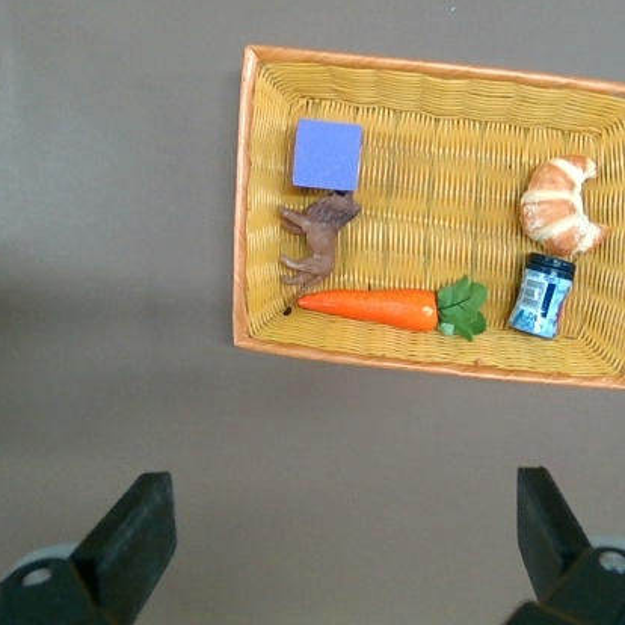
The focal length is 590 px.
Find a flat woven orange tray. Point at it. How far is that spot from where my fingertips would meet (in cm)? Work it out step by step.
Where the fingertips would meet: pixel (348, 477), depth ≈ 16.4 cm
Flat woven orange tray: pixel (252, 203), depth ≈ 54.9 cm
Ahead = object depth − fingertip depth = 54.9 − 16.4 = 38.5 cm
Right of the fingertips ≈ -11.5 cm
Down from the fingertips ≈ -11.8 cm
Straight-line distance = √(ahead² + right² + down²) = √(38.5² + (-11.5)² + (-11.8)²) = 41.9 cm
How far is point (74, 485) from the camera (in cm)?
62.5
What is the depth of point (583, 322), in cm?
60.9
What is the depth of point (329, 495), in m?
0.625
